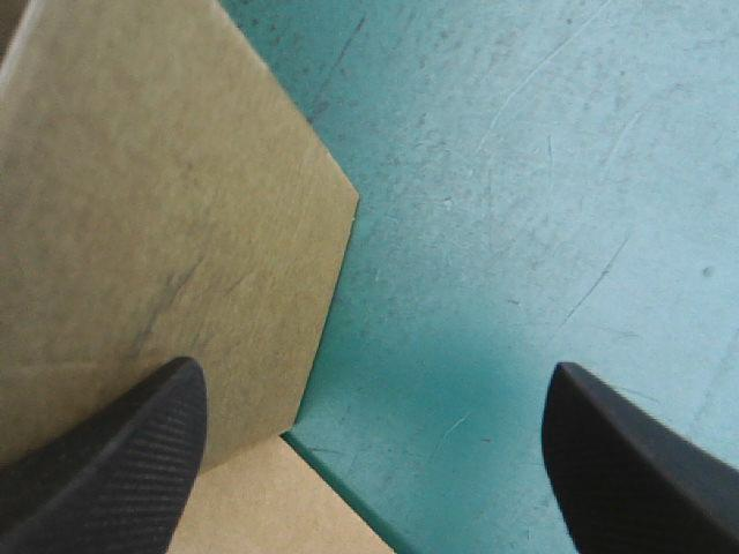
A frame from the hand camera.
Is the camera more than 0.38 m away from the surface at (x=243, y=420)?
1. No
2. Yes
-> 1
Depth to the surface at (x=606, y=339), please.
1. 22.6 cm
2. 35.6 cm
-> 1
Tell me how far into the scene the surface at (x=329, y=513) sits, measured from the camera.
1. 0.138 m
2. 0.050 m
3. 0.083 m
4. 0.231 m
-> 4
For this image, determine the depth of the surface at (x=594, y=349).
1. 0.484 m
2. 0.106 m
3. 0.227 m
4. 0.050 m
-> 3
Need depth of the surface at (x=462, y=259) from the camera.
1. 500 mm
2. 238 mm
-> 2
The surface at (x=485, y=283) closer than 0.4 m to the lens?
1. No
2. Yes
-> 2
